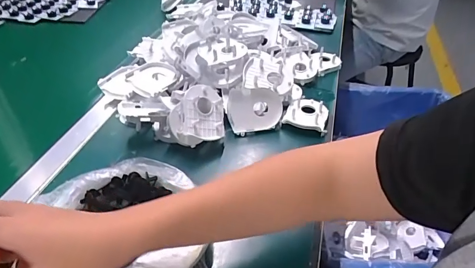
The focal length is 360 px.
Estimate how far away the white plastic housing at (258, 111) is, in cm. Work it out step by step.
Edge pixels: (226, 110), (283, 110)
True size ≈ 8.8 cm
Apparent size = 283 − 226 = 57 px
Distance from the camera = focal length × true size / apparent size = 360 × 8.8 / 57 = 55.6 cm
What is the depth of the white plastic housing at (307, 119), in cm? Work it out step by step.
Edge pixels: (282, 117), (327, 132)
True size ≈ 7.7 cm
Apparent size = √((327 − 282)² + (132 − 117)²) = 47 px
Distance from the camera = focal length × true size / apparent size = 360 × 7.7 / 47 = 59.0 cm
